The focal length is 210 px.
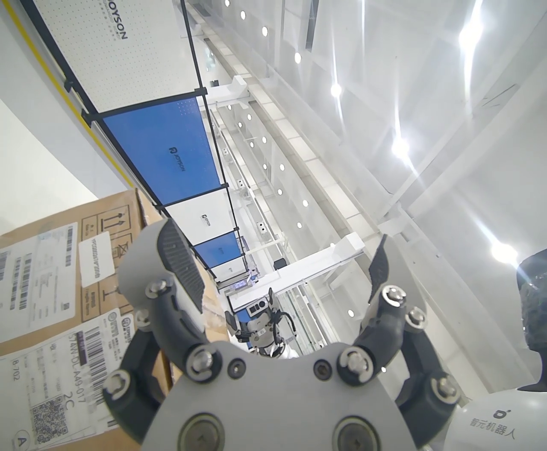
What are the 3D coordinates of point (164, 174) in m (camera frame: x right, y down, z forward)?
(-1.462, -0.648, 2.560)

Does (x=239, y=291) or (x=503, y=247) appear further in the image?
(x=239, y=291)

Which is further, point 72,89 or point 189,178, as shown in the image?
point 189,178

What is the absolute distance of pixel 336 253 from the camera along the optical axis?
18.720 feet

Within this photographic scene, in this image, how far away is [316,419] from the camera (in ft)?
0.163

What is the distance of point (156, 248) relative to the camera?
0.266ft

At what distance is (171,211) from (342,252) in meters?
4.337

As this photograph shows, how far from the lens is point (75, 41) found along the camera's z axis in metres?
1.326

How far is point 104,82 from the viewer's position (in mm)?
1611

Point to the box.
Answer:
(51, 273)

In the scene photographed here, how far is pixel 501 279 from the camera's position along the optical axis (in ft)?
10.332

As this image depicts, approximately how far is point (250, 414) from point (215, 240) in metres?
4.262

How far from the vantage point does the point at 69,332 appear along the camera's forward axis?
150 millimetres

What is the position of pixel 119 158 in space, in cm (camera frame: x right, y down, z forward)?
(-181.2, -75.3, 223.0)

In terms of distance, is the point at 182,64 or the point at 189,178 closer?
the point at 182,64

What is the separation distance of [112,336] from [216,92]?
806.0 centimetres

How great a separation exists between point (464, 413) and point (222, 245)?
4337mm

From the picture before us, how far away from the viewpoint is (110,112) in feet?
5.936
